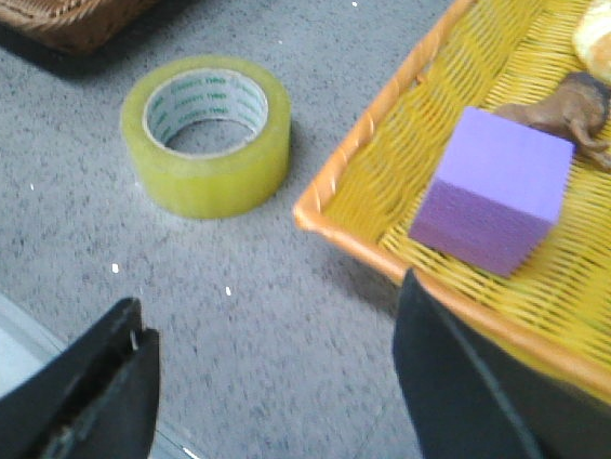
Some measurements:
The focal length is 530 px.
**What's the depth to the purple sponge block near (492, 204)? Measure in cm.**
The depth is 26.7 centimeters.

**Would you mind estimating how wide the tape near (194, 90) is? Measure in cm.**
The tape near (194, 90): about 10.4 centimeters.

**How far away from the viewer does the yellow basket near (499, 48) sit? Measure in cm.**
The depth is 40.9 centimeters.

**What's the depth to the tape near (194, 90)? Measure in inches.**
Approximately 15.1 inches.

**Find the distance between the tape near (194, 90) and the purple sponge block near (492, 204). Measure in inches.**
I'd say 8.5 inches.

